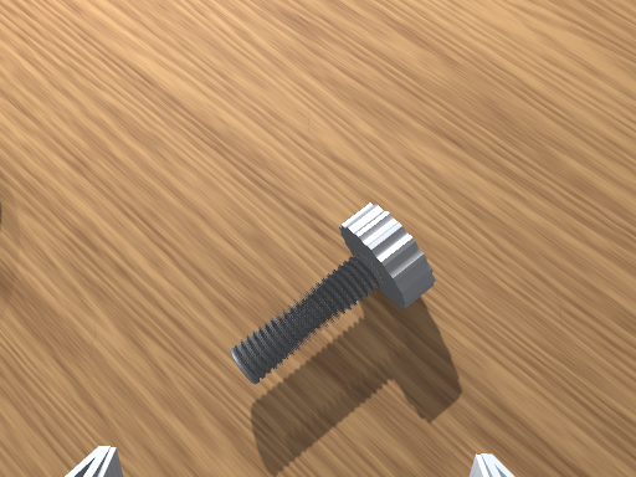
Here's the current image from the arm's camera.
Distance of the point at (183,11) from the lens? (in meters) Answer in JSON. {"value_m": 0.283}
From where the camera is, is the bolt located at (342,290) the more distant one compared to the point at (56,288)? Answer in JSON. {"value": false}
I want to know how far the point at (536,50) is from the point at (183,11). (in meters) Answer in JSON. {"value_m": 0.215}
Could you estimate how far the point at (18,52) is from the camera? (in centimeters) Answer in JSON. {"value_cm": 28.2}
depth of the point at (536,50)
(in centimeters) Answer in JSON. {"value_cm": 26.0}
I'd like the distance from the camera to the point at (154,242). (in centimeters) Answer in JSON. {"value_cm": 24.1}
